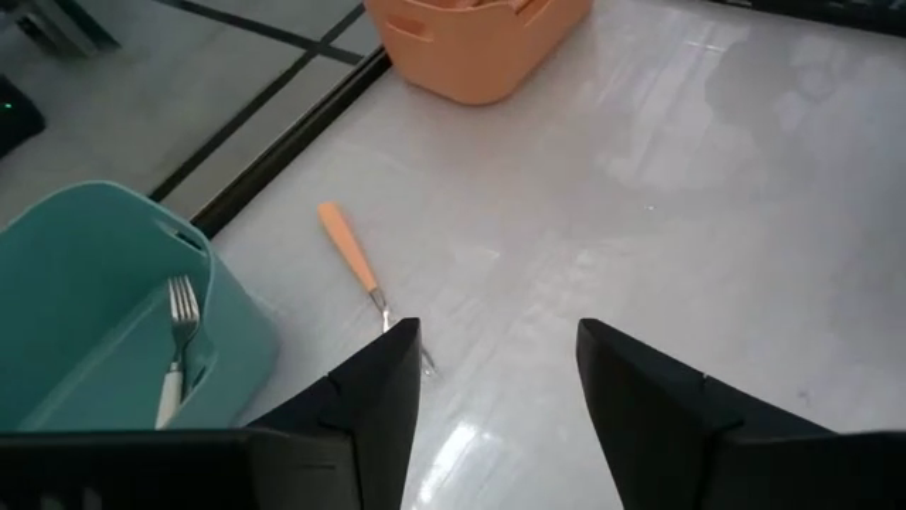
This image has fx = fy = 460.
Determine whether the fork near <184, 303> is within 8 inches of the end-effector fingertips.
no

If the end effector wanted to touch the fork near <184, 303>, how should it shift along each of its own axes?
9.9 inches left / 4.7 inches down / 10.5 inches forward

